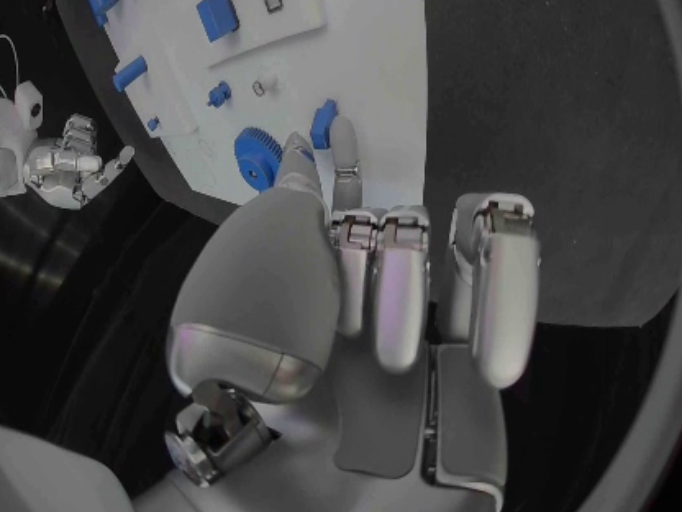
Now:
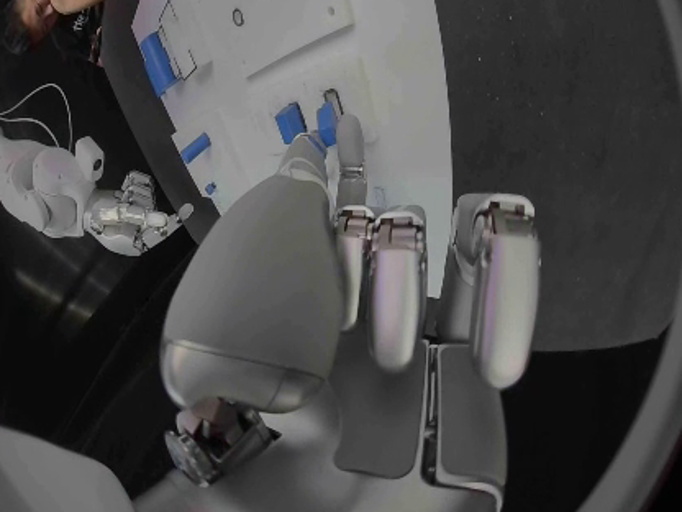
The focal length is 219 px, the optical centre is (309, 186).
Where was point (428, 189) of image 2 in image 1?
[396, 98]
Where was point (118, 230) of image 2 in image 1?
[57, 181]
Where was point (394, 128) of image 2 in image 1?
[347, 9]
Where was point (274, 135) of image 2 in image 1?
[205, 39]
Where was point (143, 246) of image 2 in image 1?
[83, 198]
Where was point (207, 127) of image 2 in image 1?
[143, 48]
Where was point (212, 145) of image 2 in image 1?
[149, 69]
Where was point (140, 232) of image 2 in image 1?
[80, 181]
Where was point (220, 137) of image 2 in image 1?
[157, 58]
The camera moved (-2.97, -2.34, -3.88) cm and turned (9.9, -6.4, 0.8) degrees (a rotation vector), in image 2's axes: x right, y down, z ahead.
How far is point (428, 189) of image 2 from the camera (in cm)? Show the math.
In image 1: (396, 98)
Lens distortion: too large to triangulate
Depth: about 15.6 cm
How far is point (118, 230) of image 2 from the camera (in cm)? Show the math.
In image 1: (57, 181)
Lens distortion: too large to triangulate
Depth: about 25.0 cm
